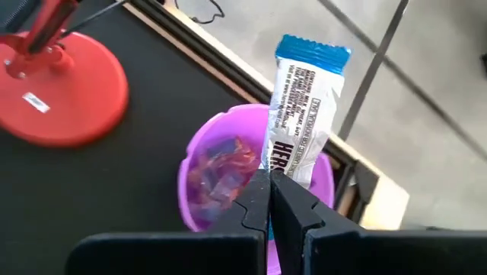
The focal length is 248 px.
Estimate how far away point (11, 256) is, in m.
0.279
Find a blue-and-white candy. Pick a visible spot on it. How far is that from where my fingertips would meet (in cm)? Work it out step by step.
Where the fingertips would meet: pixel (272, 181), depth ≈ 10.9 cm
Blue-and-white candy: pixel (305, 99), depth ≈ 10.9 cm
Forward = object depth − fingertip depth = 10.9 − 10.9 = 0.0 cm
Right of the fingertips ≈ 1.5 cm
Down from the fingertips ≈ -3.6 cm
Total distance = √(forward² + right² + down²) = √(0.0² + 1.5² + (-3.6)²) = 3.9 cm
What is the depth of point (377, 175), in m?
0.473
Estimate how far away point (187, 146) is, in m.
0.368
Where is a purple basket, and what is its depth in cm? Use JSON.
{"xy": [227, 172], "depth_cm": 35.5}
